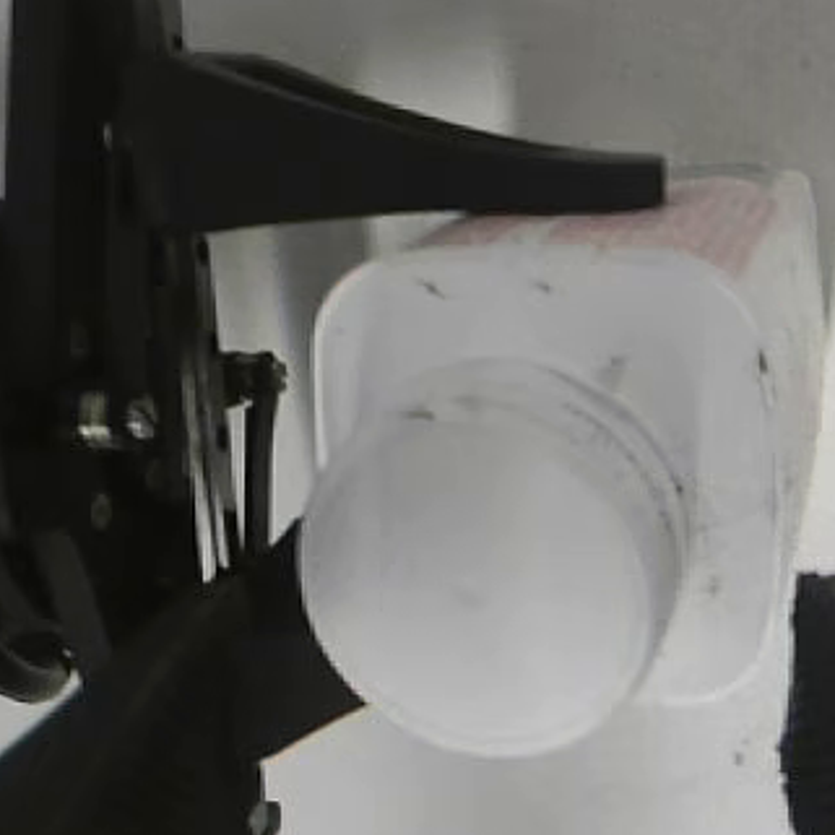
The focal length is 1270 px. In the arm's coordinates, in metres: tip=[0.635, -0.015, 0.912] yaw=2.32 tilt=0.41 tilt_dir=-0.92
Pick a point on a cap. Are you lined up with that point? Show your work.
Cap: pixel (479, 586)
Going straight down, the gripper lands at: (521, 672)
Gap right in the picture ≈ -0.005 m
Gap up in the picture ≈ 0.008 m
Picture right, in the arm's axes = (cos(yaw), sin(yaw)) = (cos(2.32), sin(2.32)) = (-0.681, 0.732)
Picture up, in the arm's axes = (-sin(yaw), cos(yaw)) = (-0.732, -0.681)
Move = gap right · picture right + gap up · picture up = -0.005 · (-0.681, 0.732) + 0.008 · (-0.732, -0.681) = (-0.002, -0.009) m
Target = tip + move = (0.635, -0.015) + (-0.002, -0.009) = (0.633, -0.024) m
Distance to move = √((-0.002)² + (-0.009)²) = 0.009 m
Lined up (within 0.02 m)? 0.009 < 0.02, so yes
